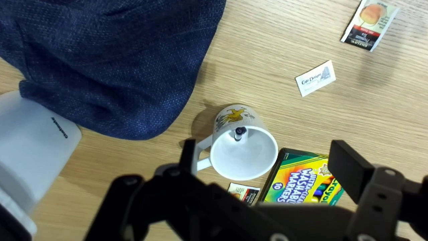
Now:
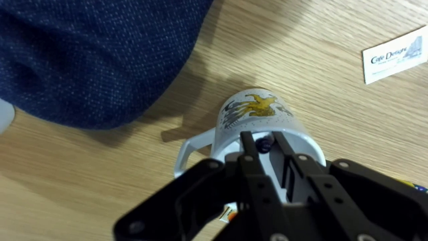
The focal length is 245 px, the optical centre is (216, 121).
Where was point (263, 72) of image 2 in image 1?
[237, 95]
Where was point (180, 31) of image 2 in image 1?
[186, 79]
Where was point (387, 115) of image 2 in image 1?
[321, 114]
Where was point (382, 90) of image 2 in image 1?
[313, 99]
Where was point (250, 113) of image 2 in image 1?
[229, 121]
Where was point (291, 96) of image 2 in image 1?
[257, 108]
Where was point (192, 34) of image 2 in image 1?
[192, 80]
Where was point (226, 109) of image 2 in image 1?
[216, 120]
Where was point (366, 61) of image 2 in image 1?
[299, 83]
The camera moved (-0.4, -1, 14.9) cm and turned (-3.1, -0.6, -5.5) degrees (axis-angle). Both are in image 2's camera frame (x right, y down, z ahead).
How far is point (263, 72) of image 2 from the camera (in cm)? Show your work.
Match in image 1: (237, 95)
Lens distortion: small
Corrected for the turn = (237, 95) rotated by (3.1, 0.6, 5.5) degrees = (243, 84)
Parallax in x = 243 - 263 = -20 px
Pixels from centre = 243 - 216 = 27 px
Depth = (focal length * move right - pixels from centre * move ahead) / parallax = (245 * (-0.4) - 27 * 14.9) / (-20) = (-98 - 402.3) / (-20) = -500.3 / (-20) = 25.0 cm
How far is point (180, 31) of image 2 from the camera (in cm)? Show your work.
Match in image 1: (186, 79)
Lens distortion: small
Corrected for the turn = (186, 79) rotated by (3.1, 0.6, 5.5) degrees = (193, 63)
Parallax in y = 63 - 31 = 32 px
Pixels from centre = 63 - 121 = -58 px
Depth = (focal length * move down - pixels from centre * move ahead) / parallax = (245 * (-1) - (-58) * 14.9) / 32 = (-245 - (-864.2)) / 32 = 619.2 / 32 = 19.4 cm
